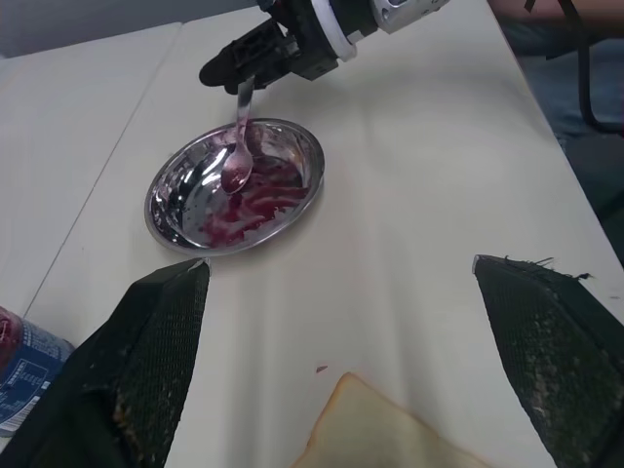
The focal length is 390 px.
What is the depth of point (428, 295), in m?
0.219
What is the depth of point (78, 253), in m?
0.311
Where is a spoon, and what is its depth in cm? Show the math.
Location: (239, 163)
Edges: (232, 193), (254, 83)
Apparent size = √((254 - 232)² + (193 - 83)²) = 112 px
Real size ≈ 9.0 cm
Distance from the camera = focal length · real size / apparent size = 390 · 9.0 / 112 = 31.3 cm
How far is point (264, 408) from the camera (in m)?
0.202
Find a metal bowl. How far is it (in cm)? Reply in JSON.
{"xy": [185, 192], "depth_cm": 30.6}
